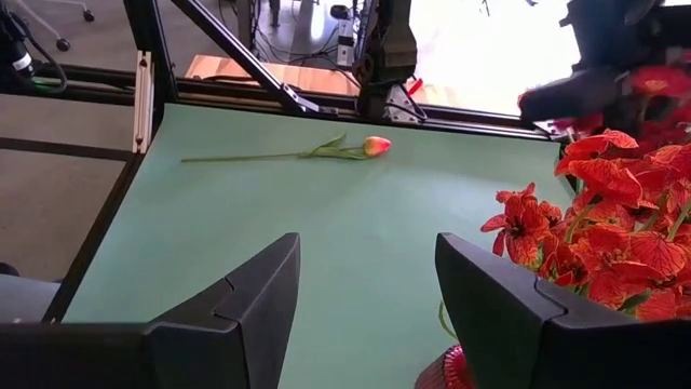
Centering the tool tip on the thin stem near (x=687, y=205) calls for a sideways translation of 13.7 cm right.
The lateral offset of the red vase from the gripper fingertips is 7.9 cm right.
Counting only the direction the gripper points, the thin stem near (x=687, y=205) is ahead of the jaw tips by 4.2 cm.
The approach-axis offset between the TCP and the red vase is 13.5 cm.
